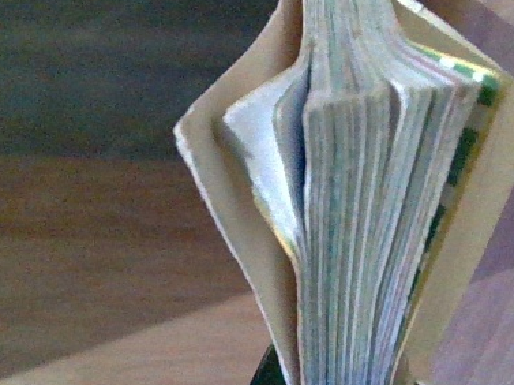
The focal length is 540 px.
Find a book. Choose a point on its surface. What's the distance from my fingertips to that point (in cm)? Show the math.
Where the fingertips would meet: pixel (317, 337), depth ≈ 10.0 cm
Book: pixel (355, 153), depth ≈ 6.1 cm
Ahead = object depth − fingertip depth = 6.1 − 10.0 = -3.9 cm
Right of the fingertips ≈ 0.1 cm
Down from the fingertips ≈ -2.9 cm
Total distance = √(ahead² + right² + down²) = √((-3.9)² + 0.1² + (-2.9)²) = 4.9 cm
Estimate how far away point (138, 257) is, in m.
0.397
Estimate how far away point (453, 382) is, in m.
0.231
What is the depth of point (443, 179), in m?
0.064
